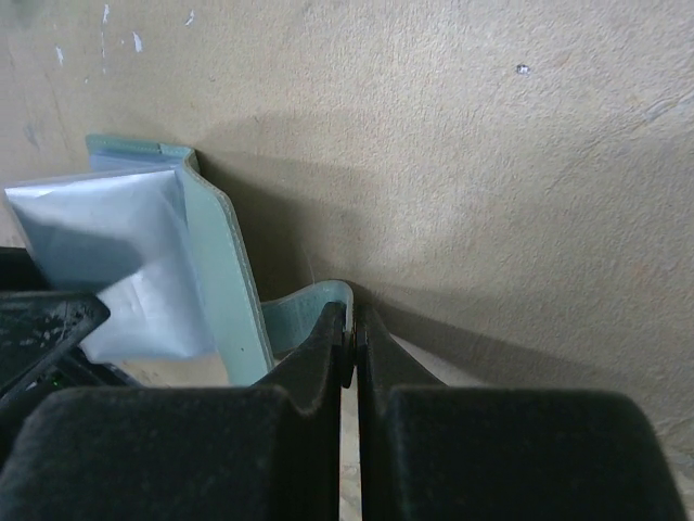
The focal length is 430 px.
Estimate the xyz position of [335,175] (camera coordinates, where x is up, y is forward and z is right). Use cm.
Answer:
(2.9, 13.7, -0.6)

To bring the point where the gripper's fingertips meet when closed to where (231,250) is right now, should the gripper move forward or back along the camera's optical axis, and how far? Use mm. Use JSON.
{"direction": "back", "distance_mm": 18}

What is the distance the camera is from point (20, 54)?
0.231m

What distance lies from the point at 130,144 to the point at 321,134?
0.115 m

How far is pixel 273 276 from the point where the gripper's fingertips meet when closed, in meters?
0.043

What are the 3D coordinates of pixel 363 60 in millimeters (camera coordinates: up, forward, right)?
(56, 116, 3)

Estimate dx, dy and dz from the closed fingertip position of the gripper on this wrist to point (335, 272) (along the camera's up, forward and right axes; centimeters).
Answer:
(1.3, 0.4, -0.6)

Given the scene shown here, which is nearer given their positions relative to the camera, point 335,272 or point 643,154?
point 643,154

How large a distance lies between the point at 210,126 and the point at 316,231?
0.060 m

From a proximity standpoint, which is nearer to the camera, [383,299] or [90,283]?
[383,299]

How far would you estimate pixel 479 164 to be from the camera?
0.108 meters

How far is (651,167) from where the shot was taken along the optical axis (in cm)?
8.8

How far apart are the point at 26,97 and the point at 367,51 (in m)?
0.241

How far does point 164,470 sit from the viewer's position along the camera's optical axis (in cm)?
3.0

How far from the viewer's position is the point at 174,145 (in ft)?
0.591

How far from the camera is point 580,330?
109 mm

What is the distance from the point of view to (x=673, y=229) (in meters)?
0.089

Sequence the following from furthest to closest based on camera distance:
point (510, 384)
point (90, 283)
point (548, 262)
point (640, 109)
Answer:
point (90, 283)
point (510, 384)
point (548, 262)
point (640, 109)

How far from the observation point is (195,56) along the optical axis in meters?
0.153

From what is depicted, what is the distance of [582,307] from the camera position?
10.7 cm

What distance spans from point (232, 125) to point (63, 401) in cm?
13.8

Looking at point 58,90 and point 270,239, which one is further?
point 58,90

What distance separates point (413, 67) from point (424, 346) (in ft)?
0.280

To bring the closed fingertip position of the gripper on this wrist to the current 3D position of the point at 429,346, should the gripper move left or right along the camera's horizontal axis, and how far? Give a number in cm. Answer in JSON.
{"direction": "right", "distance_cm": 2.6}

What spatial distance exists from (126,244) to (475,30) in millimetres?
144

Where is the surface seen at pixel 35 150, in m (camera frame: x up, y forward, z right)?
(0.074, 0.270, -0.205)

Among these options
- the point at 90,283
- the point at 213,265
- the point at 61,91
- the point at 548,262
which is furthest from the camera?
the point at 61,91
